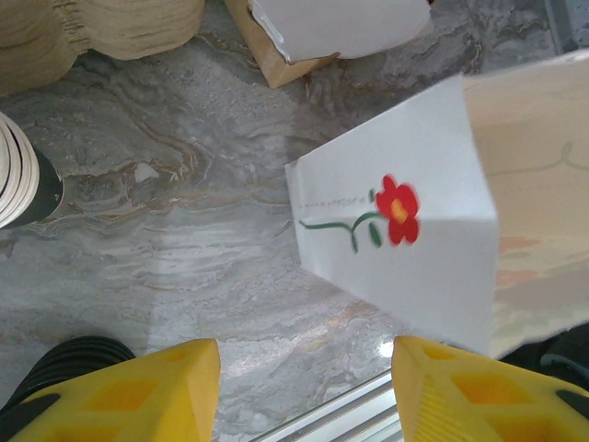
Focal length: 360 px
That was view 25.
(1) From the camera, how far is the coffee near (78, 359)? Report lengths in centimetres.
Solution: Approximately 26.8 centimeters
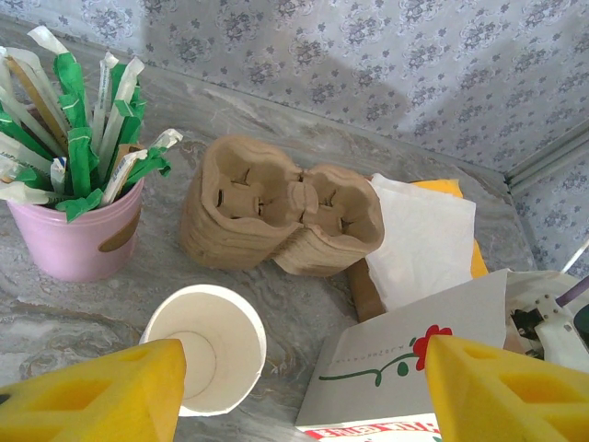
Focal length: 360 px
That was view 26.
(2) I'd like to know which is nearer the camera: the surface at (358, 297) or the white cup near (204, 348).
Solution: The white cup near (204, 348)
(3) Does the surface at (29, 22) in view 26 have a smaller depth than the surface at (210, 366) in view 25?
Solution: Nope
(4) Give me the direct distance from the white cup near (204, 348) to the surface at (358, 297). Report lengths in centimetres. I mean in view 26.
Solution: Approximately 22.7 centimeters
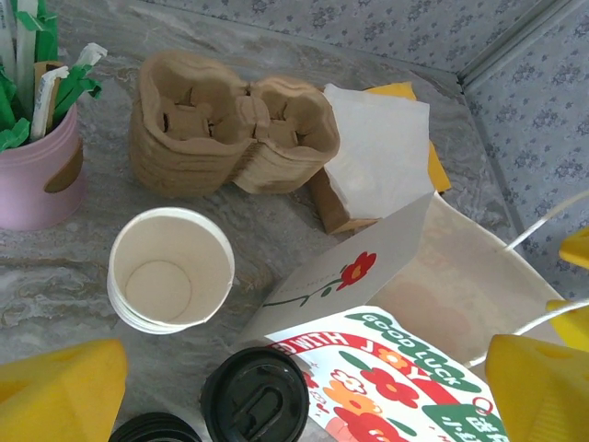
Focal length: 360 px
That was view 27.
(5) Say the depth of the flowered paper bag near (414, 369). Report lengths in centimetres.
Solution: Approximately 22.5 centimeters
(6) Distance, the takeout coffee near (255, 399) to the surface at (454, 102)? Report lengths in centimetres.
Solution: Approximately 74.4 centimeters
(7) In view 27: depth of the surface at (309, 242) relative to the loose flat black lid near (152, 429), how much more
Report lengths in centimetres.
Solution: Approximately 21.2 centimeters
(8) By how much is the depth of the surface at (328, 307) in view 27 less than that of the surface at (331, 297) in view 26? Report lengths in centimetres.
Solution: 25.1 centimeters
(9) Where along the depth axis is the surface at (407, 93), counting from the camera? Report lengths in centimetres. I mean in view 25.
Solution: Approximately 43.7 centimeters
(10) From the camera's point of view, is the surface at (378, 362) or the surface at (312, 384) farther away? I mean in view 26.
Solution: The surface at (312, 384)
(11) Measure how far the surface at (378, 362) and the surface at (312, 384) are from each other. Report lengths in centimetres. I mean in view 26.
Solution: Approximately 12.8 centimeters
